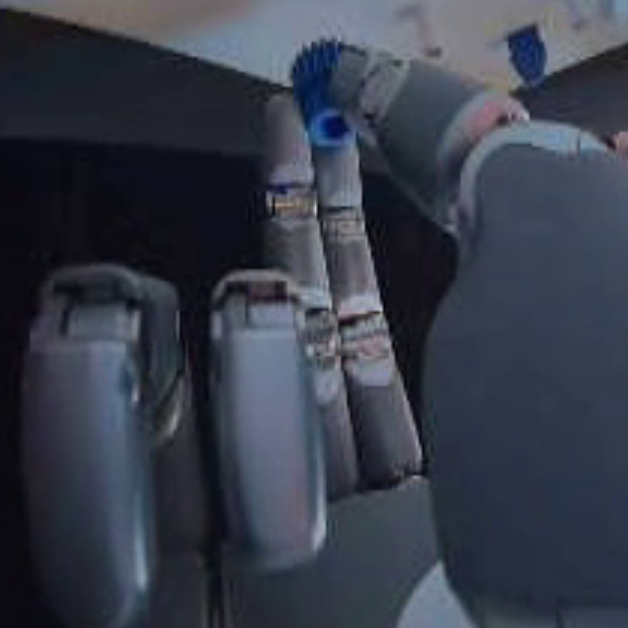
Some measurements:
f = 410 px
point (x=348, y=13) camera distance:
14.9 centimeters
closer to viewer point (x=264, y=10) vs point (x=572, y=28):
point (x=264, y=10)
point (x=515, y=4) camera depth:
15.4 centimeters
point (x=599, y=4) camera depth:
15.1 centimeters
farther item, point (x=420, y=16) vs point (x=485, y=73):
point (x=485, y=73)
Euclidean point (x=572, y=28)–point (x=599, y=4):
2.7 centimeters
